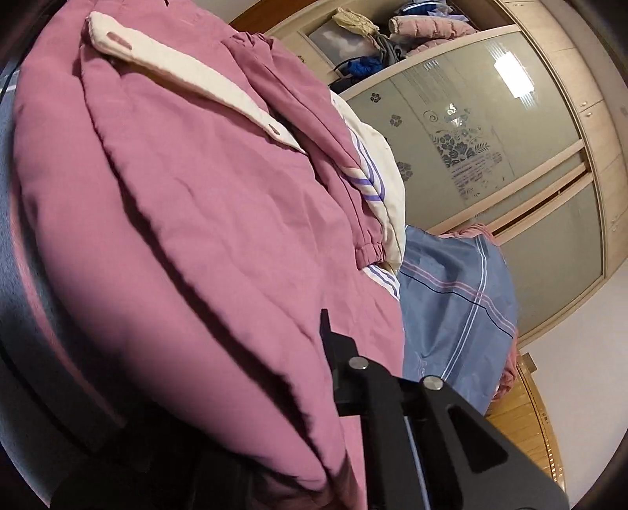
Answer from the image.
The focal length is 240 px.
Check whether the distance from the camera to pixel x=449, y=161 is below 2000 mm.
yes
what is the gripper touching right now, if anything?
pink fabric
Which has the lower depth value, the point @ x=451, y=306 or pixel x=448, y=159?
the point @ x=451, y=306
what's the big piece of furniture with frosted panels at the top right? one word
wardrobe
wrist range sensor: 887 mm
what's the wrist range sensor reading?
887 mm
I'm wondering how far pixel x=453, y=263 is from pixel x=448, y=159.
593 mm
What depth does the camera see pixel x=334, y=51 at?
933 mm
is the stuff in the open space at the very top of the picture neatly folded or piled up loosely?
piled up loosely
